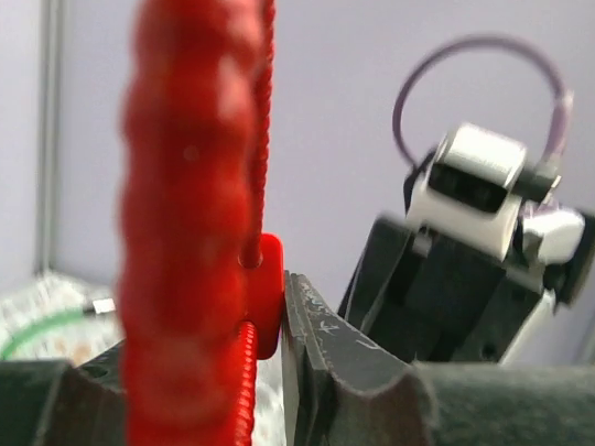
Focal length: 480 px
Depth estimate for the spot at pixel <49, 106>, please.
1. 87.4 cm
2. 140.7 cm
1

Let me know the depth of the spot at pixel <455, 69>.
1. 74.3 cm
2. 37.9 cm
1

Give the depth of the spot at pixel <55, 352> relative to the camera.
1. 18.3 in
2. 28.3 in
2

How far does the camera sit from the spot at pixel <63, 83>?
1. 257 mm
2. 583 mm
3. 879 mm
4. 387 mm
3

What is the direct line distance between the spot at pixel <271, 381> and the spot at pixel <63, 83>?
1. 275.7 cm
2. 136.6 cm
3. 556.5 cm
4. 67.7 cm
4

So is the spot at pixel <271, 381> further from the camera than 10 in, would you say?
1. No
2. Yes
2

